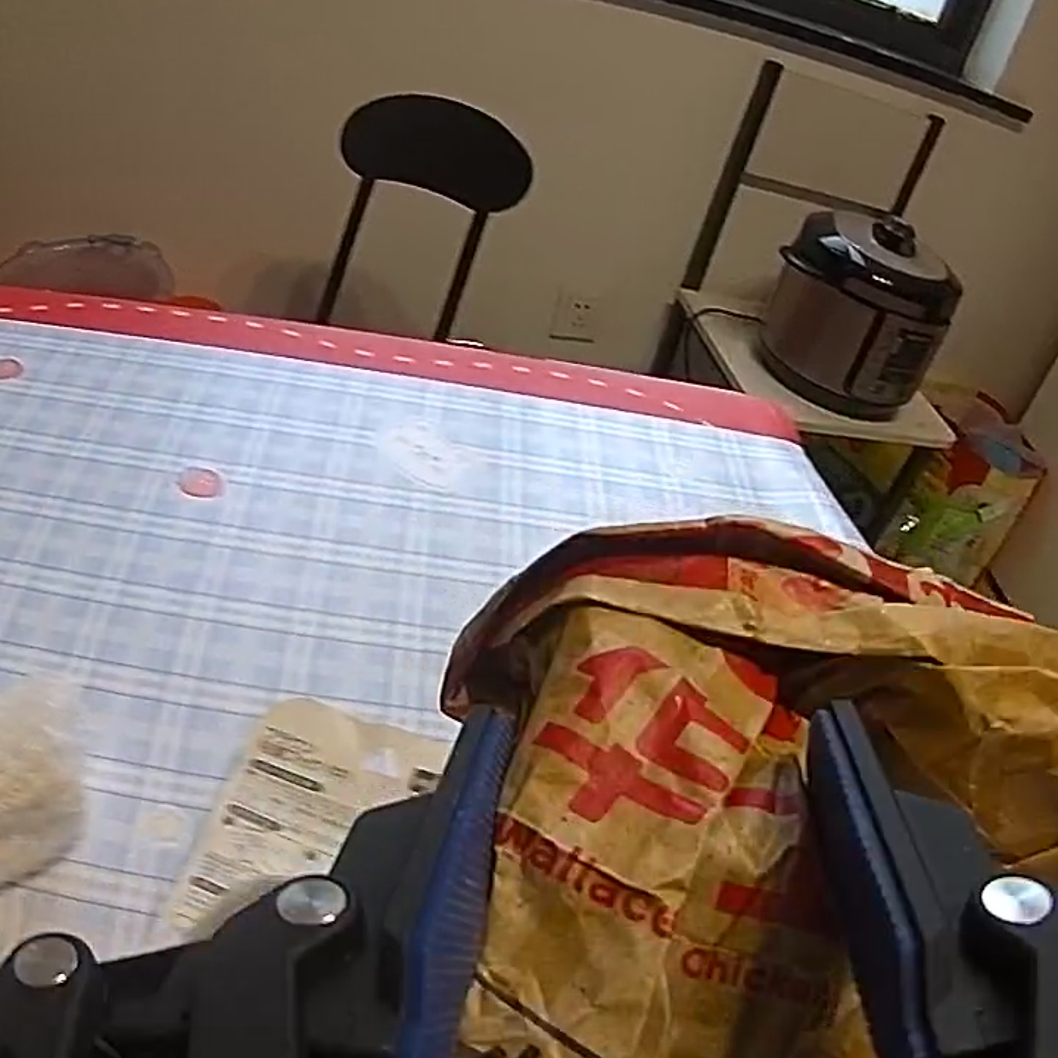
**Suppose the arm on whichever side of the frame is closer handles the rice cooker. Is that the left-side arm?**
no

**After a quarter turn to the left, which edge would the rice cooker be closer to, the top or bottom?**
top

